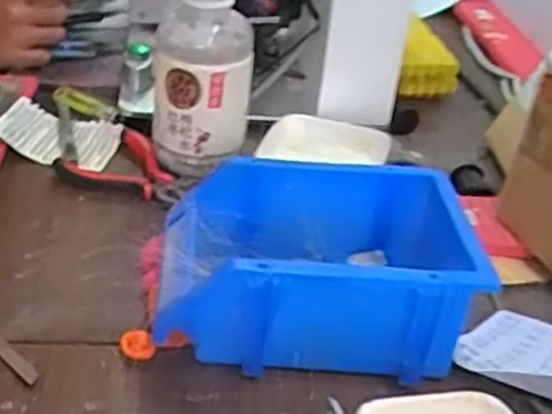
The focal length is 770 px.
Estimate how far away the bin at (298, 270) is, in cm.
47.4
